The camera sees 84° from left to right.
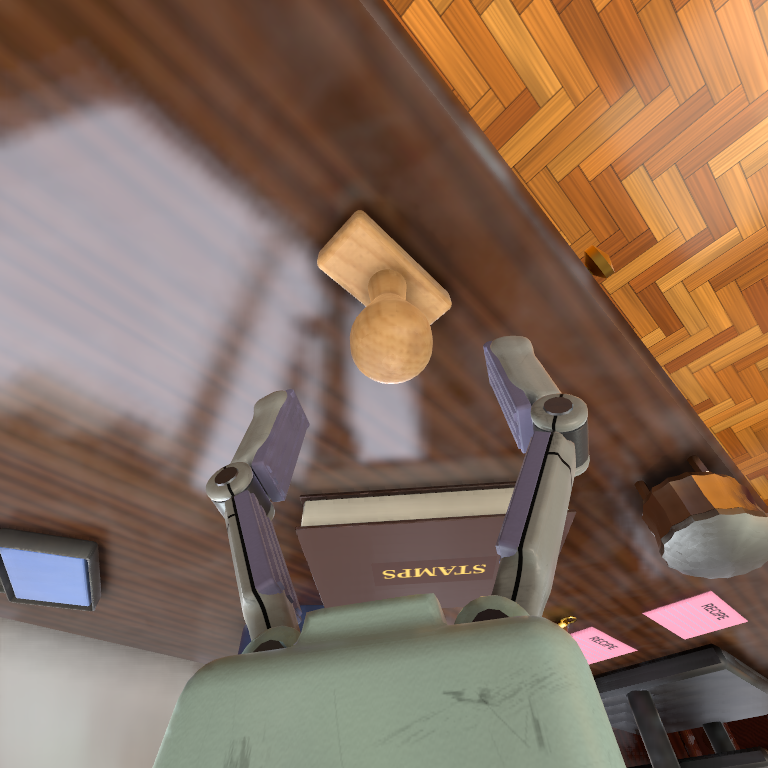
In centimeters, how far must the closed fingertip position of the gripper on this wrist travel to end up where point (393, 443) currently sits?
16.4

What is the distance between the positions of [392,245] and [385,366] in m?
0.065

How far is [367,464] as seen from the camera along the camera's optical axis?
303 mm

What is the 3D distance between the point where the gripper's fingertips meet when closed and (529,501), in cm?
6.0

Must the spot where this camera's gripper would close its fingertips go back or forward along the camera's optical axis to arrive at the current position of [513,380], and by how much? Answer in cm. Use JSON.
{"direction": "back", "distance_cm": 2.1}

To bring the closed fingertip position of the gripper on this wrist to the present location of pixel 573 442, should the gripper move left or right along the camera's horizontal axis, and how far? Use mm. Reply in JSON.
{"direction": "right", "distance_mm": 39}

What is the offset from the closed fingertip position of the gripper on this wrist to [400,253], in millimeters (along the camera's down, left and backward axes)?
(-64, -5, -58)

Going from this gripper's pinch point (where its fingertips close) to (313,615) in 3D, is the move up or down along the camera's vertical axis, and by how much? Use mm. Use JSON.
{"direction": "down", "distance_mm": 29}

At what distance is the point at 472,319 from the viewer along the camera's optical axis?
227 mm

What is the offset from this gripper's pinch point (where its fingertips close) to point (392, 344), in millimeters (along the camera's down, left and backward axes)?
(-20, -1, -17)

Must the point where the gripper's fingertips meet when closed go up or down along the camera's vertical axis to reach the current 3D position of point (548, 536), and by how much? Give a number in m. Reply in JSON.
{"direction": "down", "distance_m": 0.020}

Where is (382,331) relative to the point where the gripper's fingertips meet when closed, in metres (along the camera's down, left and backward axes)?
(-0.024, 0.003, -0.016)

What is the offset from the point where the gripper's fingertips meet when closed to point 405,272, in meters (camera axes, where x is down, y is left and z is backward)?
(-0.056, -0.007, -0.061)

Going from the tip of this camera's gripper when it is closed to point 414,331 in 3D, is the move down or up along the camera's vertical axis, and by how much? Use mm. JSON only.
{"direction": "up", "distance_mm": 24}

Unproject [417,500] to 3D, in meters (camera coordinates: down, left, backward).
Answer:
(0.087, -0.025, -0.317)

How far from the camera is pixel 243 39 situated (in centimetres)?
14.9

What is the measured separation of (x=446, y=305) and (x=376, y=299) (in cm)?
4.9

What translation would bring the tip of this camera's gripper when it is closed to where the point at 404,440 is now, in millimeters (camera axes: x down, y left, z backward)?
(32, -12, -159)

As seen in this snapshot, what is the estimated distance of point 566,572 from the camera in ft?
1.382
